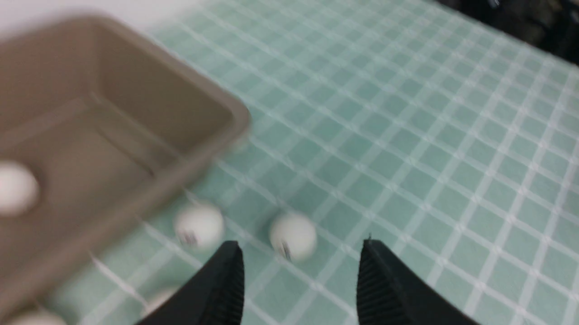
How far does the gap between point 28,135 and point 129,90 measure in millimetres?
103

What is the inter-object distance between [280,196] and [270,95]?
6.38 inches

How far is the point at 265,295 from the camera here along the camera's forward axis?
1.123ft

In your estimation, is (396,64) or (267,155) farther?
(396,64)

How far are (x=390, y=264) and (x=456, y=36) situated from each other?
2.277ft

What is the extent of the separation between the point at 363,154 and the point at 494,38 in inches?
16.08

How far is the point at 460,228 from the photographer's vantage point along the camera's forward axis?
1.379 ft

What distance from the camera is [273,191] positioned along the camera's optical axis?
0.418 metres

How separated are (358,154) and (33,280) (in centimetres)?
33.6

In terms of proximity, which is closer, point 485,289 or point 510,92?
point 485,289

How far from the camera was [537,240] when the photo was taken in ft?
1.388

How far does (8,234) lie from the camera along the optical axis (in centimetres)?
34.3

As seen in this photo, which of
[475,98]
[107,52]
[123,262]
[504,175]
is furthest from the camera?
[475,98]

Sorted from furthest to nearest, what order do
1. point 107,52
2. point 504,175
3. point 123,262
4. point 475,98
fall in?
point 475,98, point 504,175, point 107,52, point 123,262

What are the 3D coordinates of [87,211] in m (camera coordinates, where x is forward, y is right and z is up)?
(0.368, -0.182, -0.040)

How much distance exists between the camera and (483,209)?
442 millimetres

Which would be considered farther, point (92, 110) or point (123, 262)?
point (92, 110)

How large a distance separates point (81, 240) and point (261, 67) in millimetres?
358

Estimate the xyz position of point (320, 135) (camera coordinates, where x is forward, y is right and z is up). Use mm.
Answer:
(485, 35, 39)

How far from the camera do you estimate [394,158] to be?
475 mm

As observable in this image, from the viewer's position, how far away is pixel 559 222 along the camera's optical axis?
0.444 meters

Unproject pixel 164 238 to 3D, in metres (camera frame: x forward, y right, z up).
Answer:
(0.362, -0.112, -0.063)

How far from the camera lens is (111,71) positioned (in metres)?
0.420
